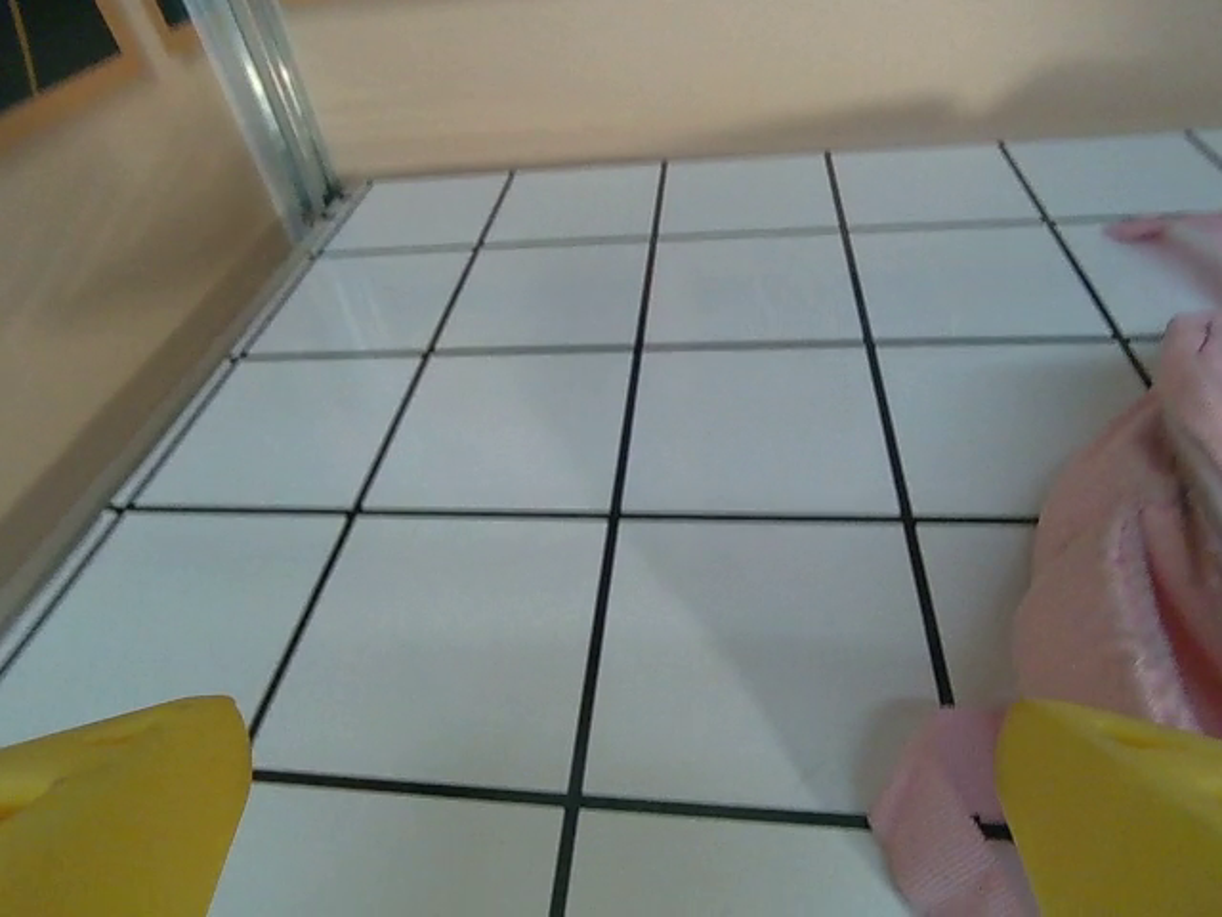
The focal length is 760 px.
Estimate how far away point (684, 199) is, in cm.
43.8
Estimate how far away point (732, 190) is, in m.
0.441
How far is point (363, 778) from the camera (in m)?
0.209
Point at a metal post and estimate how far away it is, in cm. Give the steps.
Position in the image: (277, 98)
Edge pixels: (238, 121), (305, 92)
Span in pixels = √((305 - 238)² + (121 - 92)²) = 73 px
Actual span ≈ 5.0 cm
Depth = focal length · actual span / span in pixels = 760 · 5.0 / 73 = 52.1 cm
